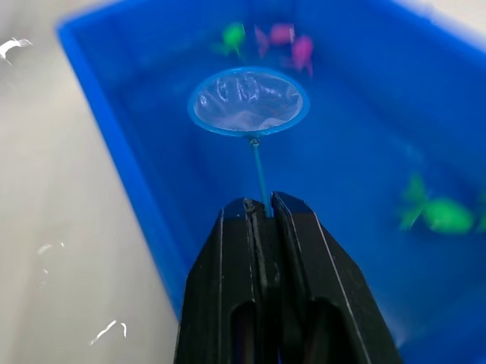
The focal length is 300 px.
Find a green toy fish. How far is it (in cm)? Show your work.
Pixel: (233, 33)
Opposite edges: (226, 55), (234, 23)
Apparent size = √((234 - 226)² + (55 - 23)²) = 33 px
Real size ≈ 3.0 cm
Distance = focal length · real size / apparent size = 300 · 3.0 / 33 = 27.3 cm
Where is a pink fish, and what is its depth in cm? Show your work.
Pixel: (282, 34)
Opposite edges: (256, 41), (293, 37)
Apparent size = √((293 - 256)² + (41 - 37)²) = 37 px
Real size ≈ 3.2 cm
Distance = focal length · real size / apparent size = 300 · 3.2 / 37 = 25.9 cm
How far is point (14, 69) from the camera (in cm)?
32.5
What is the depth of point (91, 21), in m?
0.212
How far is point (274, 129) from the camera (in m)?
0.185
